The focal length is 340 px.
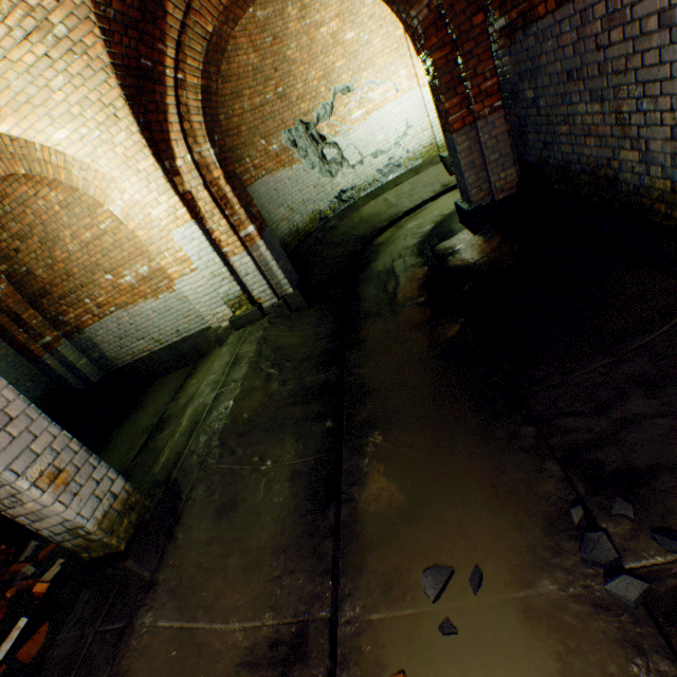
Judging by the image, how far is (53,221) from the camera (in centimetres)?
580

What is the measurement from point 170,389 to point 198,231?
10.6 feet

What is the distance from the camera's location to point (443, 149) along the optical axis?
9047mm

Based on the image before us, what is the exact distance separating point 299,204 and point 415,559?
803 centimetres

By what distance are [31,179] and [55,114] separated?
7.01ft

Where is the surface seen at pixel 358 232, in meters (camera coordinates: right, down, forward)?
(0.50, -2.74, 8.72)

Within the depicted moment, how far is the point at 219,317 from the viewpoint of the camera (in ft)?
20.4

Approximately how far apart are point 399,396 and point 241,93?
22.7ft

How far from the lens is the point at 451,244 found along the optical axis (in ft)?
18.3

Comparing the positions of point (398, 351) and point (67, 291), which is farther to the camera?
point (67, 291)

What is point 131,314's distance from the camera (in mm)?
6746

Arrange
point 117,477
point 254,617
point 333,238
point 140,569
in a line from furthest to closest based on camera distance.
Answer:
point 333,238 > point 117,477 > point 140,569 > point 254,617

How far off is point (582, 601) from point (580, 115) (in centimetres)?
375

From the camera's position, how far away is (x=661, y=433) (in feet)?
6.60

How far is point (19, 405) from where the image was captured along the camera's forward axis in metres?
2.28

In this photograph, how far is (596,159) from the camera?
3.11 meters

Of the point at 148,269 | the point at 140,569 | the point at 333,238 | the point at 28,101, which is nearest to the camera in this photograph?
the point at 140,569

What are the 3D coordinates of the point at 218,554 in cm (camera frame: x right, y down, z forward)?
(-94, 170, 266)

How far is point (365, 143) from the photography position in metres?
8.97

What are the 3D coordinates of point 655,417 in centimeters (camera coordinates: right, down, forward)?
(195, 49, 209)

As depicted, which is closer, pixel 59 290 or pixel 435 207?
pixel 59 290

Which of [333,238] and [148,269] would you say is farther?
[333,238]

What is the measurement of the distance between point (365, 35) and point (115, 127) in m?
6.41
